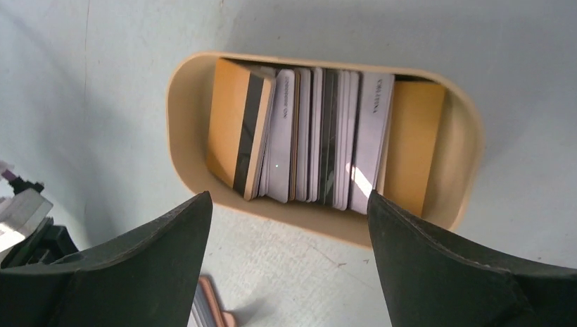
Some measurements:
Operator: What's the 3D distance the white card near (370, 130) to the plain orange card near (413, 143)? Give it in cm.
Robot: About 2.5cm.
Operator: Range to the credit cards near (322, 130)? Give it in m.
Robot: About 0.183m.
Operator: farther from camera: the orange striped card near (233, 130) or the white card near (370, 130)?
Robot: The orange striped card.
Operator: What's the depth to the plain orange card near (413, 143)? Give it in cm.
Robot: About 17.0cm.
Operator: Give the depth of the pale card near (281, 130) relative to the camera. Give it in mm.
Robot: About 188mm.
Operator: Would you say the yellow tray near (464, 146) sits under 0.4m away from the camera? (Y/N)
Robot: Y.
